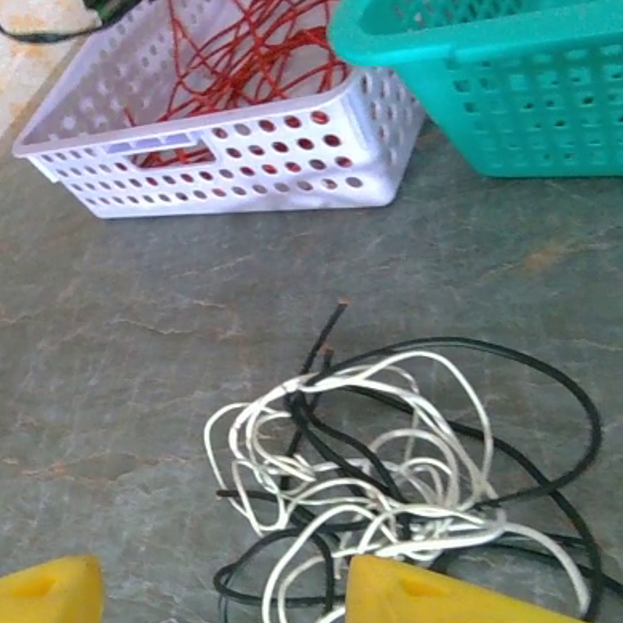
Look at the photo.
For someone behind the camera facing the same way, is the teal basket at pixel (553, 75) on their right-hand side?

Yes.

If the two vertical halves of the frame changed places, would the part of the teal basket at pixel (553, 75) be found to the left of the centre line?

Yes.

